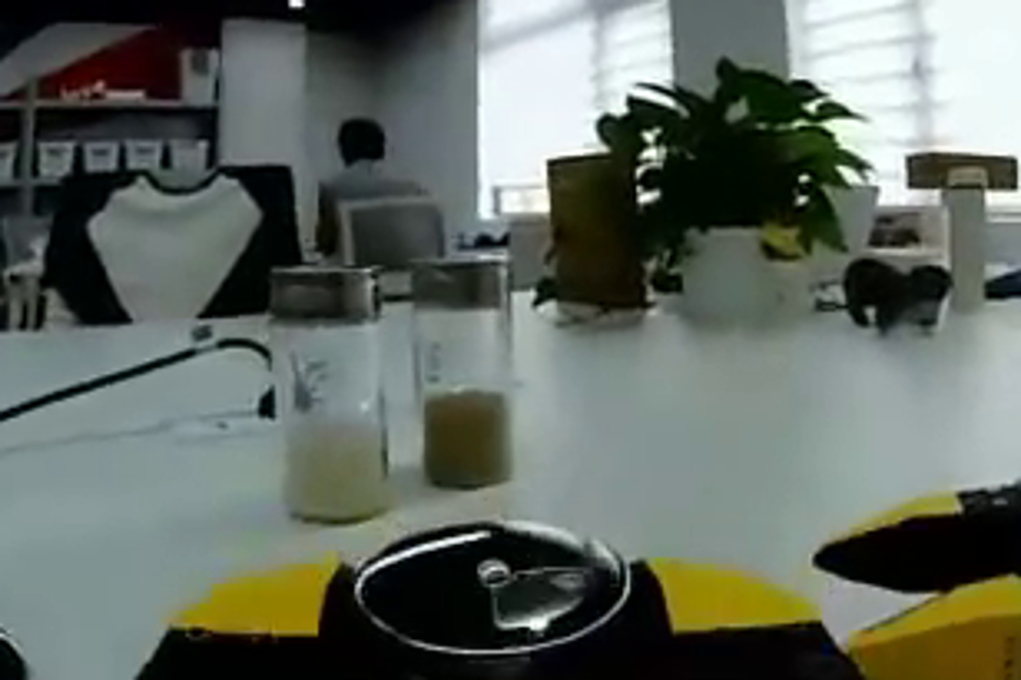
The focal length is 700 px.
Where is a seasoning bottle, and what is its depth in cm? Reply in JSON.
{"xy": [326, 306], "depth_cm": 30.3}
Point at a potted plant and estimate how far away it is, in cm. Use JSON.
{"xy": [747, 167], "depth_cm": 88.3}
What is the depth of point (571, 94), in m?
3.733
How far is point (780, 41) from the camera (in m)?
2.558
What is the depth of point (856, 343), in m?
0.729
